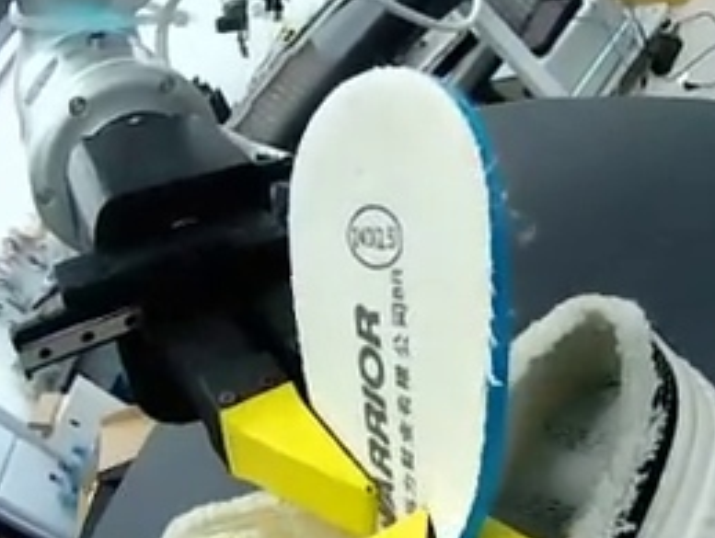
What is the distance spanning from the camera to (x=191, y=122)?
0.23 metres

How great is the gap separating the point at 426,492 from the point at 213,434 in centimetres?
6.1

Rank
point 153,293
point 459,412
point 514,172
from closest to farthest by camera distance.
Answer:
point 459,412 → point 153,293 → point 514,172

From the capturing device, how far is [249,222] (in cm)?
19.2

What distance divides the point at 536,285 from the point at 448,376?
0.16 m

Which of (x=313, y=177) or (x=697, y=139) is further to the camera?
(x=697, y=139)

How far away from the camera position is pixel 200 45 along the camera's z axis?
375.4 centimetres

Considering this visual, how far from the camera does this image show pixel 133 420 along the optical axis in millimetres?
1454

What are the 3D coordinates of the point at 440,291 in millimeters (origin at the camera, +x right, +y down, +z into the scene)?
(14, 4, 95)

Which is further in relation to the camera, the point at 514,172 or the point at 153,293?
the point at 514,172

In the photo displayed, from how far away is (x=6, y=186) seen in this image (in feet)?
13.11

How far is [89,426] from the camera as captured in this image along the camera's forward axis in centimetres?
348.1

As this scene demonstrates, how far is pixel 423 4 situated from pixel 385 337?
124.8cm

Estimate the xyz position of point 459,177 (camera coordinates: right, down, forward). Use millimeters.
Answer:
(16, -15, 91)

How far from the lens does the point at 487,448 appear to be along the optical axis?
3.57 inches

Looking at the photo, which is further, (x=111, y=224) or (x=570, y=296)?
(x=570, y=296)

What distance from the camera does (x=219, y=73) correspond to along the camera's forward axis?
149.75 inches

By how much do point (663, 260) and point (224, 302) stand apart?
0.15 m

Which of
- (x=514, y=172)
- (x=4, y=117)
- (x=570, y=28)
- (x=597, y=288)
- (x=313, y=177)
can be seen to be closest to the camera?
(x=313, y=177)

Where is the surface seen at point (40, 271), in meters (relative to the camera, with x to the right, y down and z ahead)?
(-2.564, -0.016, 4.197)

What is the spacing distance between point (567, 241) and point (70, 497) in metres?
4.26

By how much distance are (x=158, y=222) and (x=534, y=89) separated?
1.47m

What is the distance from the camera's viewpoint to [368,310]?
109mm
